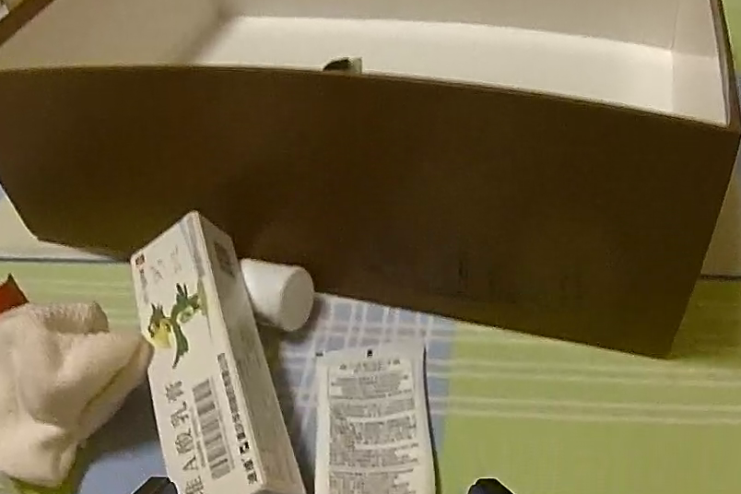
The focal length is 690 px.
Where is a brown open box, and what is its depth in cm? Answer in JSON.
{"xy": [351, 170], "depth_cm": 24.0}
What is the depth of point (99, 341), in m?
0.252
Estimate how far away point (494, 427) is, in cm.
25.6
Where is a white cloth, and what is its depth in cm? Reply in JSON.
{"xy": [47, 394], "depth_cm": 24.8}
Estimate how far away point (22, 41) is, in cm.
32.6
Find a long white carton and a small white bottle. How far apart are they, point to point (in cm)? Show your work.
Long white carton: at (209, 371), depth ≈ 24.6 cm
Small white bottle: at (279, 289), depth ≈ 28.3 cm
Offset across the image ≈ 3.9 cm
Depth offset = 28.3 − 24.6 = 3.7 cm
Straight-line distance = √(offset across the image² + depth offset²) = √(3.9² + 3.7²) = 5.4 cm
